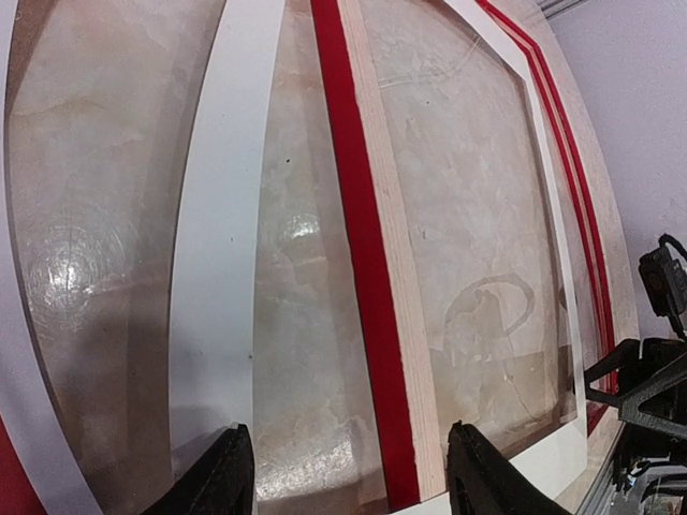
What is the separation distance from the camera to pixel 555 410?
245 millimetres

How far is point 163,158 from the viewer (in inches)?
4.53

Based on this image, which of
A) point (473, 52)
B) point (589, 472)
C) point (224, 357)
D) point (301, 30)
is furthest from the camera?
point (589, 472)

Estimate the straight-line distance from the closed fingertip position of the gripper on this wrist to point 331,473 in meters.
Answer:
0.05

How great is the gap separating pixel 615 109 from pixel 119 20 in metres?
0.77

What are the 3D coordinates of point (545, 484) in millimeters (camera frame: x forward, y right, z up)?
(199, 136, -153)

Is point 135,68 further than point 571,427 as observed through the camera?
No

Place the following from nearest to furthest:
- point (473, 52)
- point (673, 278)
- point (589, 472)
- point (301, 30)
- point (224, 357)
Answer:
point (224, 357)
point (301, 30)
point (673, 278)
point (473, 52)
point (589, 472)

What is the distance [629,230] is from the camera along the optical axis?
0.56 meters

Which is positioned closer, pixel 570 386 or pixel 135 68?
pixel 135 68

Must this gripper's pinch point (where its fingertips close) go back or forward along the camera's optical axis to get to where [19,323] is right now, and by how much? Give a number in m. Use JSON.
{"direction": "back", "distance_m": 0.020}

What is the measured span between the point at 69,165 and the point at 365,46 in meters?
0.14

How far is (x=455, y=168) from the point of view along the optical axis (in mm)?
216

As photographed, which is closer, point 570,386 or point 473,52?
point 570,386

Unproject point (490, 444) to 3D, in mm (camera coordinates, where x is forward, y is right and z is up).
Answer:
(77, 34, -44)

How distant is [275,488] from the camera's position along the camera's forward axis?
0.12 meters

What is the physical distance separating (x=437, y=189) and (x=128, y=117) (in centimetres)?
15.5

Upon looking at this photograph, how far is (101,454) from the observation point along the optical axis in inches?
3.37

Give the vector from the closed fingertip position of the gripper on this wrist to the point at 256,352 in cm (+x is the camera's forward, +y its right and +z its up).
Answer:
(2.9, -3.1, 1.9)

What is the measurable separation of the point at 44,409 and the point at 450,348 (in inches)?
6.81

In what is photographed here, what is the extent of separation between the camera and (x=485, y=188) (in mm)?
233

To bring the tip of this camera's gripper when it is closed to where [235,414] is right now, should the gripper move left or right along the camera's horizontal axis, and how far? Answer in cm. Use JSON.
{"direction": "left", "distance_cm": 3.4}

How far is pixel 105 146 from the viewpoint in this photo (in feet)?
0.34

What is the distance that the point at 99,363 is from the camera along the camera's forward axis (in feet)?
0.30

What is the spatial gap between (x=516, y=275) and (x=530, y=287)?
0.02m

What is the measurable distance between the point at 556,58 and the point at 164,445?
67.3 cm

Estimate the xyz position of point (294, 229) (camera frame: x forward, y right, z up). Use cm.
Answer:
(14.1, -1.9, 1.1)
